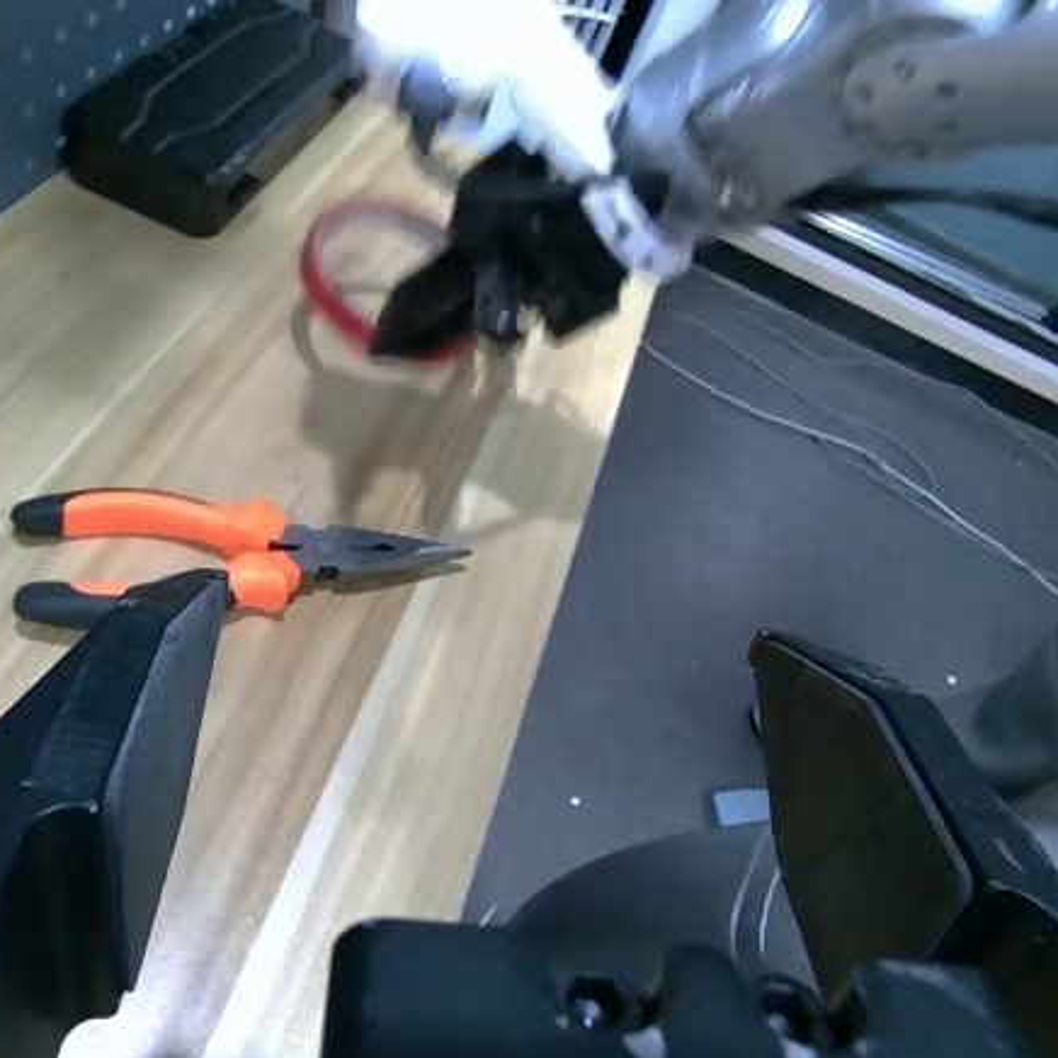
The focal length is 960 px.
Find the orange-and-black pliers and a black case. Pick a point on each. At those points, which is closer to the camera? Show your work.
Orange-and-black pliers: pixel (275, 559), depth ≈ 33.3 cm
Black case: pixel (192, 127), depth ≈ 45.2 cm
Comparison: 33.3 < 45.2
Closer: orange-and-black pliers
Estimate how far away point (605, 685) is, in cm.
120.4
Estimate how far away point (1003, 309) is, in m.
1.818
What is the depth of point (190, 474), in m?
0.364
